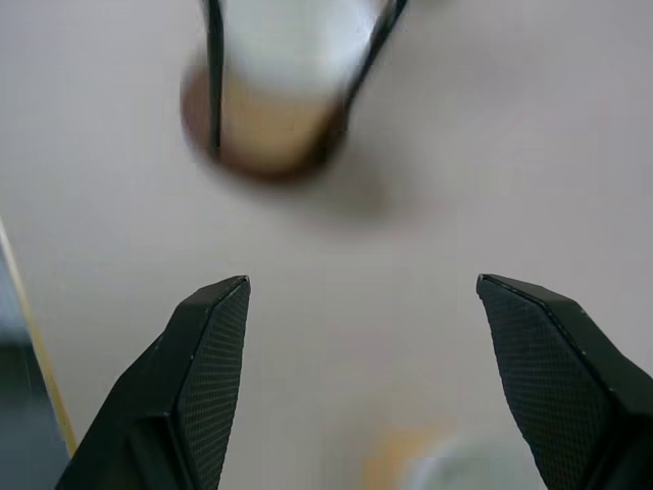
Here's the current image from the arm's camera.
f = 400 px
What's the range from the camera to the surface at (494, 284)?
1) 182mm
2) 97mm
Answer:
2
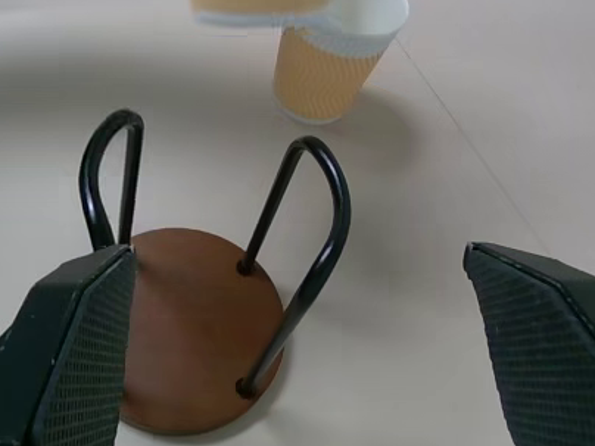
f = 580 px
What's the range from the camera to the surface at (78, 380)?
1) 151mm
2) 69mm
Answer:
2
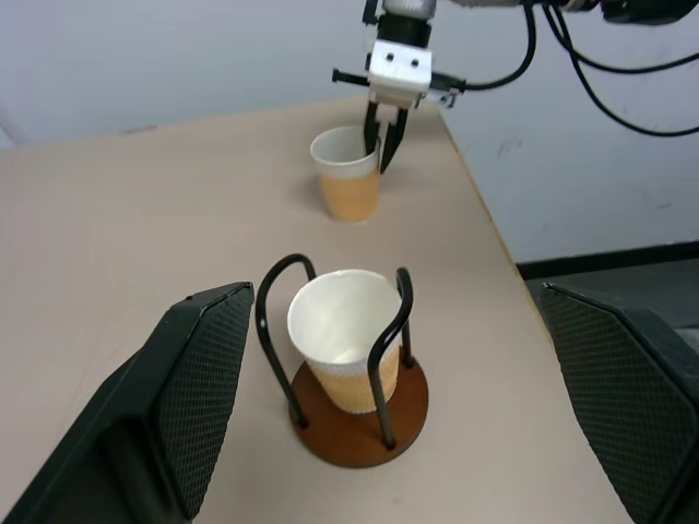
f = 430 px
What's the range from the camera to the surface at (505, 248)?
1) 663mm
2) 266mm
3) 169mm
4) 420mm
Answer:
4
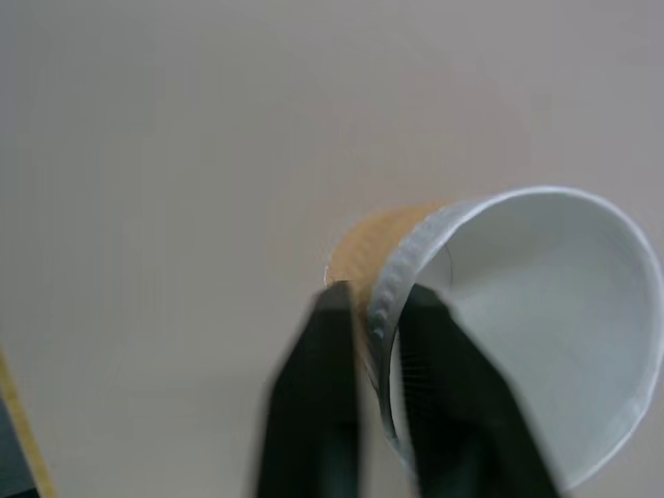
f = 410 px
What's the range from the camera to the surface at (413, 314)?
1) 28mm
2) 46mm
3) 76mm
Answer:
3
